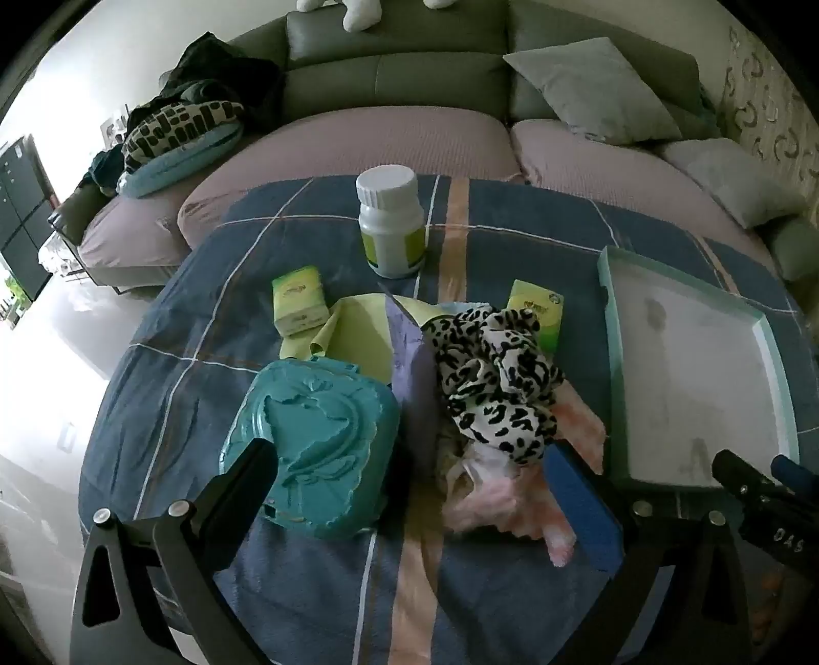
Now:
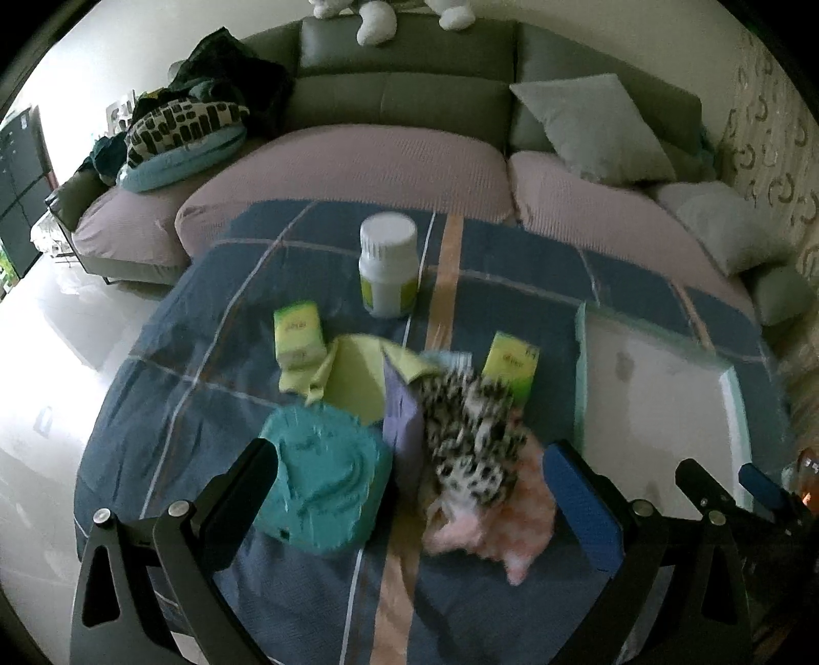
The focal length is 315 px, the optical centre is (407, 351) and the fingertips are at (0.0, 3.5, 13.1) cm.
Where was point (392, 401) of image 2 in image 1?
[398, 345]
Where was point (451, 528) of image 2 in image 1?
[478, 496]
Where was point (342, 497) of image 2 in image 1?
[336, 461]
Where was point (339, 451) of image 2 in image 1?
[332, 404]
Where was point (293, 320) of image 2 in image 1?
[292, 284]
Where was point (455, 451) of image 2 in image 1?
[477, 394]
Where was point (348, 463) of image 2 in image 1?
[344, 418]
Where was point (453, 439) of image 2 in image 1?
[472, 380]
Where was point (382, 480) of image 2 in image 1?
[387, 438]
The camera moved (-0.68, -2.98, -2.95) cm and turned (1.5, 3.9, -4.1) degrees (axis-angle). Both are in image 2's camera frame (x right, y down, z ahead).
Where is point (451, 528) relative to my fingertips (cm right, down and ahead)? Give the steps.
Same point in image 1: (478, 496)
Lens distortion: too large to triangulate
Depth by eye ≈ 14.9 cm
Right of the camera ≈ 2.4 cm
Down from the camera ≈ 9.5 cm
Offset = (right, down, depth) - fingertips = (2.4, 9.5, 14.9) - (0.0, 3.5, 13.1) = (2.4, 6.0, 1.8) cm
Between the fingers? no
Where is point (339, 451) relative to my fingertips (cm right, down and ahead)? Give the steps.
Same point in image 1: (332, 404)
Lens distortion: too large to triangulate
Depth by eye ≈ 16.0 cm
Right of the camera ≈ -3.7 cm
Down from the camera ≈ 5.3 cm
Offset = (right, down, depth) - fingertips = (-3.7, 5.3, 16.0) - (0.0, 3.5, 13.1) = (-3.7, 1.8, 2.9) cm
Between the fingers? no
